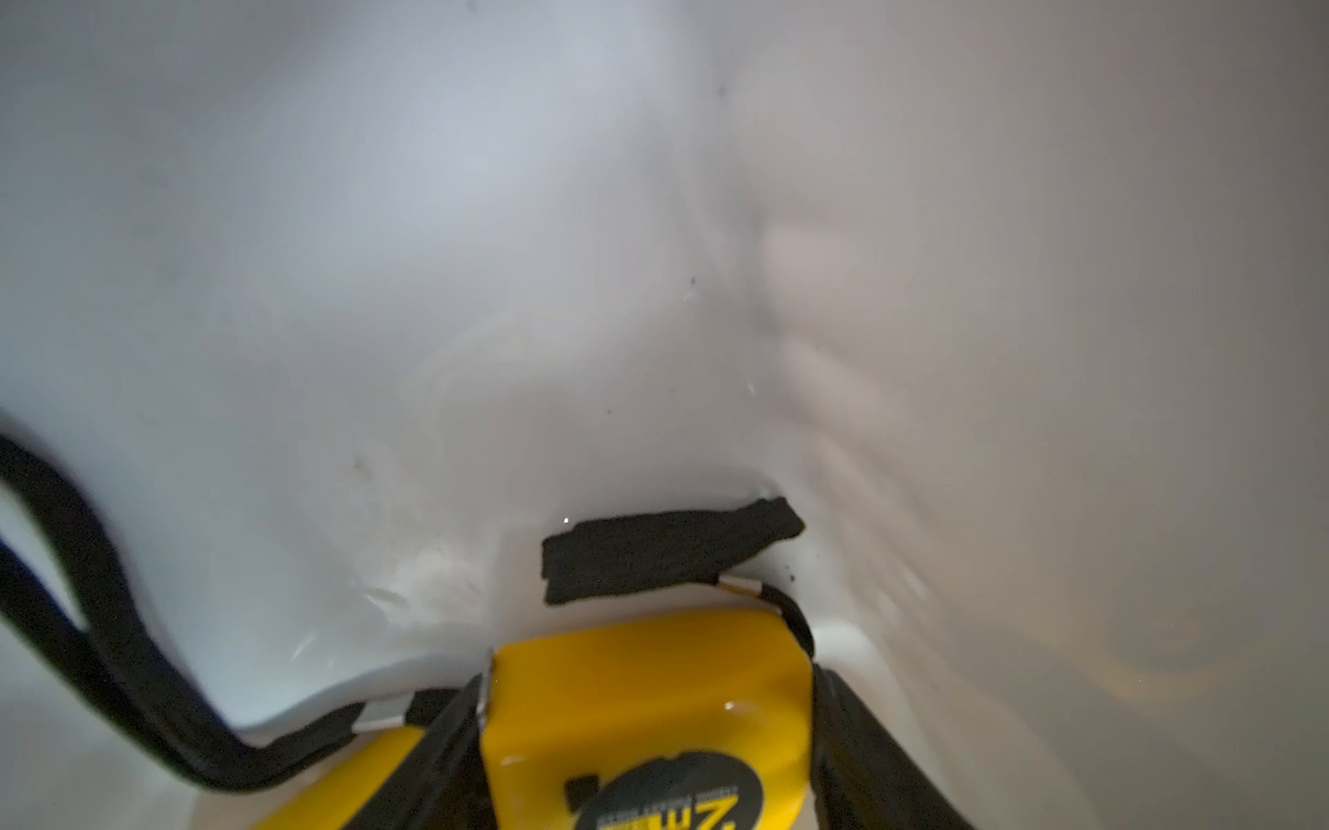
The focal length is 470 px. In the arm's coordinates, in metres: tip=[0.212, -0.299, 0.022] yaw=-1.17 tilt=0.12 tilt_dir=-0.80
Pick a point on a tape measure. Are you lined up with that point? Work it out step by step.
Tape measure: at (647, 709)
Spot straight below the gripper: (657, 697)
Error right in the image ≈ -0.003 m
Error up in the image ≈ 0.013 m, ignoring height (the point only appears below the landing spot because of the viewpoint)
Image right, in the arm's axes = (cos(yaw), sin(yaw)) = (cos(-1.17), sin(-1.17)) = (0.390, -0.921)
Image up, in the arm's axes = (-sin(yaw), cos(yaw)) = (0.921, 0.390)
Move = error right × image right + error up × image up = -0.003 × (0.390, -0.921) + 0.013 × (0.921, 0.390) = (0.011, 0.008) m
Goal = tip + move = (0.212, -0.299) + (0.011, 0.008) = (0.223, -0.291) m
Length of the move = √(0.011² + 0.008²) = 0.014 m
Lined up (within 0.02 m)? 0.014 < 0.02, so yes
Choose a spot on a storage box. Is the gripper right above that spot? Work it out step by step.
Storage box: at (504, 288)
Spot straight below the gripper: (657, 697)
Error right in the image ≈ -0.021 m
Error up in the image ≈ 0.075 m
Image right, in the arm's axes = (cos(yaw), sin(yaw)) = (cos(-1.17), sin(-1.17)) = (0.390, -0.921)
Image up, in the arm's axes = (-sin(yaw), cos(yaw)) = (0.921, 0.390)
Move = error right × image right + error up × image up = -0.021 × (0.390, -0.921) + 0.075 × (0.921, 0.390) = (0.061, 0.049) m
Goal = tip + move = (0.212, -0.299) + (0.061, 0.049) = (0.273, -0.250) m
Length of the move = √(0.061² + 0.049²) = 0.078 m
Lined up (within 0.02 m)? 0.078 ≥ 0.02, so no
